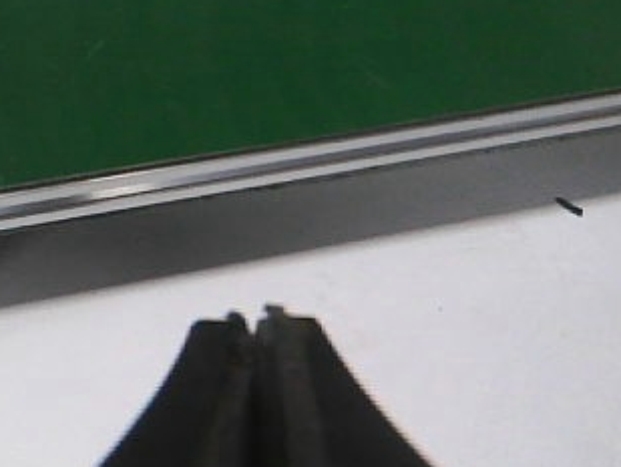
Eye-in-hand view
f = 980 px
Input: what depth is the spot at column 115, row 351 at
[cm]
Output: 37.7 cm
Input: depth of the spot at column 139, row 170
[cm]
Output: 34.2 cm
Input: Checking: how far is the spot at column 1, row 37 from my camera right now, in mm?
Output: 371 mm
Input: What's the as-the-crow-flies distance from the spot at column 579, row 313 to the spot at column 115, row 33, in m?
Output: 0.218 m
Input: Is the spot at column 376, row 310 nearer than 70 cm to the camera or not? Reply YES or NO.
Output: YES
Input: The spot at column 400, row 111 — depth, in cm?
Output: 37.0 cm
